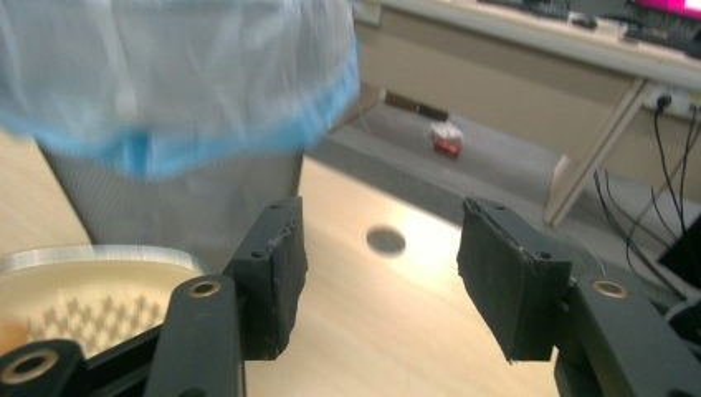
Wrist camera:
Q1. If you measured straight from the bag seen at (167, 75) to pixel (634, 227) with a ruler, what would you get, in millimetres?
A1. 1967 mm

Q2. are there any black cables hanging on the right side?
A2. yes, a few black cables hang down on the right.

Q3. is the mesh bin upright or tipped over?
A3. standing upright

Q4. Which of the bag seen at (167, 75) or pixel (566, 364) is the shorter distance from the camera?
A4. Pixel (566, 364)

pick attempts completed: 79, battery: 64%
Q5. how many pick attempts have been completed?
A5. 79 pick attempts have been completed.

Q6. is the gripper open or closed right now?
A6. the gripper is open.

